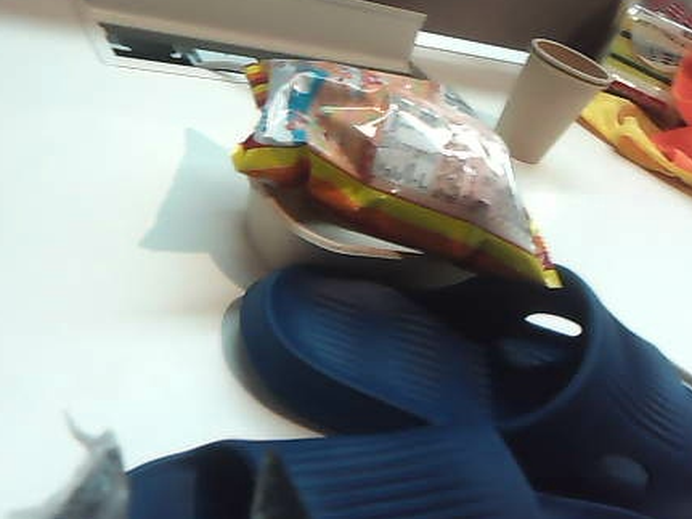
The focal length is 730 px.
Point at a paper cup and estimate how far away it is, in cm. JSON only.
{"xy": [559, 81], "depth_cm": 64.8}
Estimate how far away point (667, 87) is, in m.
0.858
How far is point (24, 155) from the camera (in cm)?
42.2
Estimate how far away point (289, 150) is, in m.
0.362
